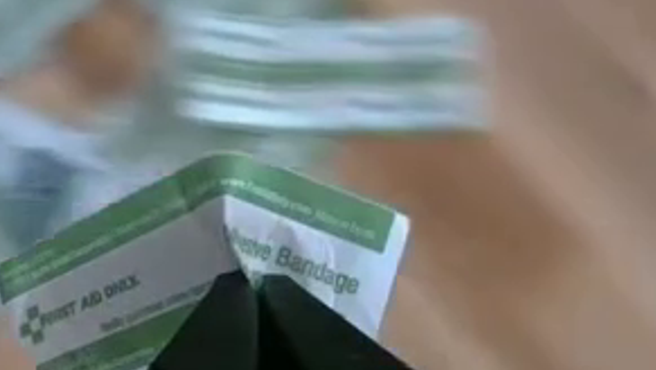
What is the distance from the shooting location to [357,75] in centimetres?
21.6

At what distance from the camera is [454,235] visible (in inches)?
8.34

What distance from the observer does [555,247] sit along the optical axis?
21.5 cm

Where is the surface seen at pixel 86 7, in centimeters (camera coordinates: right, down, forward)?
(-7.3, -5.4, 21.1)

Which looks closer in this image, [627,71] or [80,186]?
[80,186]

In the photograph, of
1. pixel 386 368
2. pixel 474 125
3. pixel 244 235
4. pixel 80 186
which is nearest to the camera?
pixel 386 368

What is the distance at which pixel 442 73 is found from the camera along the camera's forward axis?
0.221 m

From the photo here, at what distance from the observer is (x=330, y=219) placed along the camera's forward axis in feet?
0.435

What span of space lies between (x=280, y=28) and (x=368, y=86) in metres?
0.031

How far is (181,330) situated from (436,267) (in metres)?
0.135

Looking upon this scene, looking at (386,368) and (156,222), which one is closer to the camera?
(386,368)

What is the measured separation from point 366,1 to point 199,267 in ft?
0.412

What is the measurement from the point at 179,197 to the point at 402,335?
97 mm

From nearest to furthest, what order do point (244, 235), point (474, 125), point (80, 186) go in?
point (244, 235) < point (80, 186) < point (474, 125)

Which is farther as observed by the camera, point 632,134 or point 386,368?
point 632,134

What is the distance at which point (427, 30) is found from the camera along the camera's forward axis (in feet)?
0.732

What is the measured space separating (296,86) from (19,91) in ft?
0.268

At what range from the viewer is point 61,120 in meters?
0.202

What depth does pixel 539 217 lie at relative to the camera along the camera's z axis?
21.6cm

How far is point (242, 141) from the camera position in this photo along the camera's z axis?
20.7cm

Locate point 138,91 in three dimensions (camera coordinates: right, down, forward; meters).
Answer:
(-0.055, -0.027, 0.207)

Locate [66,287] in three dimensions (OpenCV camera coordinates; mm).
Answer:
(-48, 19, 129)
